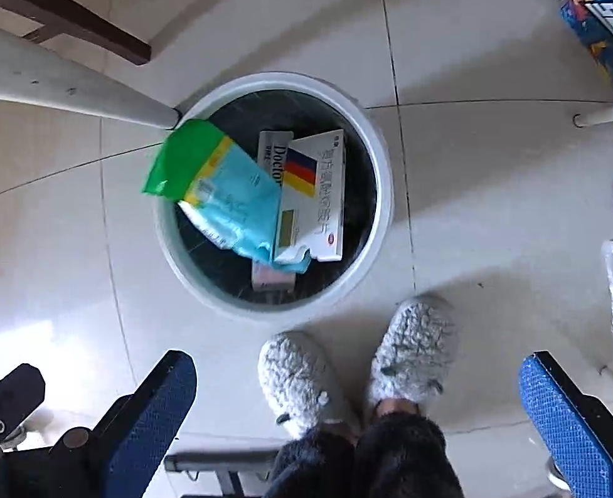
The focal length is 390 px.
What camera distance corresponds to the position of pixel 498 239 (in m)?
0.573

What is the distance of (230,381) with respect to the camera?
0.699 meters

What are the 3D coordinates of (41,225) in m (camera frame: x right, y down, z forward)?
(-0.641, -0.052, 0.763)

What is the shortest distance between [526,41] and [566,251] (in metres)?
0.381

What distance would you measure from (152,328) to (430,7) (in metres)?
0.793

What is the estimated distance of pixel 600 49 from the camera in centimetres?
45.1

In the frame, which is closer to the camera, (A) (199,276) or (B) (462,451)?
(A) (199,276)

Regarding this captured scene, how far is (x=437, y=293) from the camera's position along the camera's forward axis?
1.981 ft

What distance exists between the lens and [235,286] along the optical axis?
41.2 centimetres

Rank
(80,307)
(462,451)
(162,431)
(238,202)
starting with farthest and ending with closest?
(80,307) → (462,451) → (238,202) → (162,431)

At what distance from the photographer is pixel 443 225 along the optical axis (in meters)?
0.589

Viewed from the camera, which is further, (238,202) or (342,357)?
(342,357)

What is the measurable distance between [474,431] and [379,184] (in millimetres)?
545

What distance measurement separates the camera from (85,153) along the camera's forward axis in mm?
713

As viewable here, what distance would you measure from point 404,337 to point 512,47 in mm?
526

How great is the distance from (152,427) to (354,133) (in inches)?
13.29

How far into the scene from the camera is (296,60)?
1.983 feet

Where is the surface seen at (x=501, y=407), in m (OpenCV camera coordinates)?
(0.352, 0.299, 0.602)

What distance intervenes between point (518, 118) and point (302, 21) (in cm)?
40.9

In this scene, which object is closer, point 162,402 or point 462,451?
point 162,402

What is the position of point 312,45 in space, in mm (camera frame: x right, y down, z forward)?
(1, -348, 596)

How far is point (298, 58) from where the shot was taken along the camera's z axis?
603 mm

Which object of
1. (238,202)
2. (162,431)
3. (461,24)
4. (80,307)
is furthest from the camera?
(80,307)
